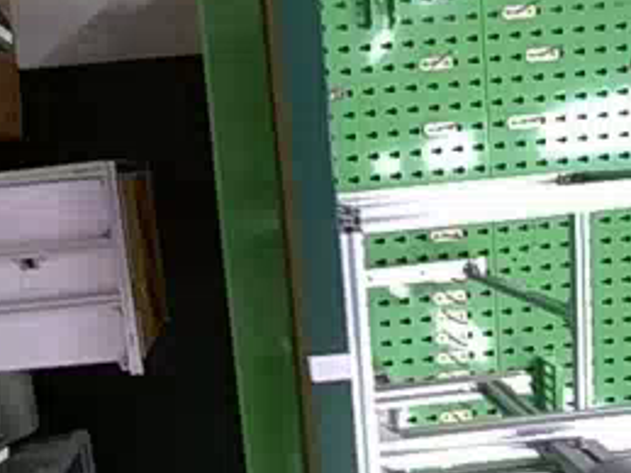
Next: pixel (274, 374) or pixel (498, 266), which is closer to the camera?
pixel (274, 374)
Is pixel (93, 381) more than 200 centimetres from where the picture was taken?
Nope
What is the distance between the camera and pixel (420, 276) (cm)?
126
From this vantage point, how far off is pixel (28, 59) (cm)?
124
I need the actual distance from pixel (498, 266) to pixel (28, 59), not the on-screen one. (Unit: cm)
126
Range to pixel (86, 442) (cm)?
120
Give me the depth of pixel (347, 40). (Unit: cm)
122
